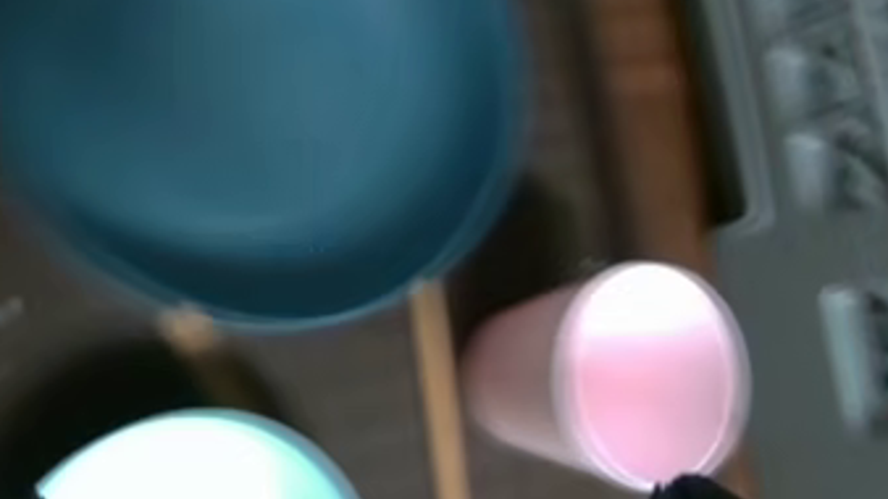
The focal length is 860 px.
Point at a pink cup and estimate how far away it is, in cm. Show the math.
Position in the image: (605, 368)
Edge pixels: (578, 283), (639, 490)
Apparent span = √((639 − 578)² + (490 − 283)²) = 216 px
Physical span ≈ 7.0 cm
Depth = focal length × physical span / apparent span = 860 × 7.0 / 216 = 27.9 cm
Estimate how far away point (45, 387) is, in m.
0.293
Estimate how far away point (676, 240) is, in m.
0.415
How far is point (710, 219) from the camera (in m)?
0.425
